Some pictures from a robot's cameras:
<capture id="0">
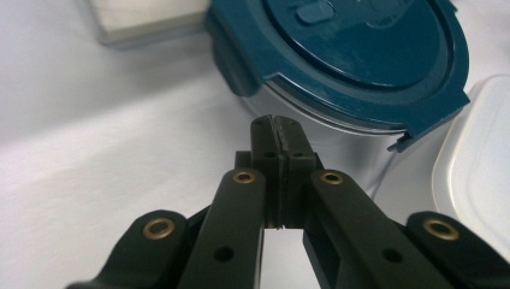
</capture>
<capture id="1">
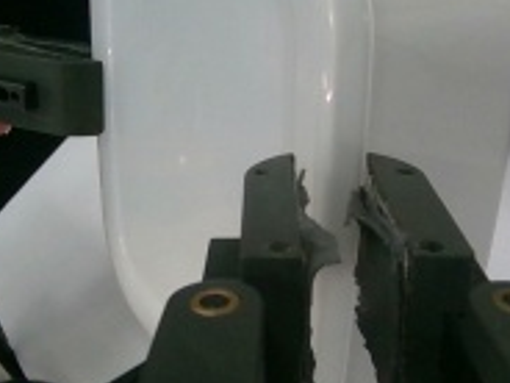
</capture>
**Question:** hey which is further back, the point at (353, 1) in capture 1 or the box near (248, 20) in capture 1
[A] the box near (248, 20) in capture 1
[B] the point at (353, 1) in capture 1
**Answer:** A

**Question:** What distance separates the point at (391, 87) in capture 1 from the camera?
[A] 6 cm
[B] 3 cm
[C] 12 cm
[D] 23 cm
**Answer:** C

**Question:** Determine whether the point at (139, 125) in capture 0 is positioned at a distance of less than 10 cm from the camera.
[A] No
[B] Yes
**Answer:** A

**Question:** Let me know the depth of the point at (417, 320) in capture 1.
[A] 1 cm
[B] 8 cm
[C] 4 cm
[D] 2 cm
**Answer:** B

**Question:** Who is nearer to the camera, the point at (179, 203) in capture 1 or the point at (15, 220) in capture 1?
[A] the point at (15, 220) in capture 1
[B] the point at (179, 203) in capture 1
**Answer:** B

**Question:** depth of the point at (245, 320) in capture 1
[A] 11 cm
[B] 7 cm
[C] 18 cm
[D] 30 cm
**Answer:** B

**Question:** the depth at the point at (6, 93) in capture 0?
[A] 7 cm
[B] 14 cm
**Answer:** B

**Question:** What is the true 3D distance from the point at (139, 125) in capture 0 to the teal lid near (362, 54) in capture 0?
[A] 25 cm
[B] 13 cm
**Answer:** B

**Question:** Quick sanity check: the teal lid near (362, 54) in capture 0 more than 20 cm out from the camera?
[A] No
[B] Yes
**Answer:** A

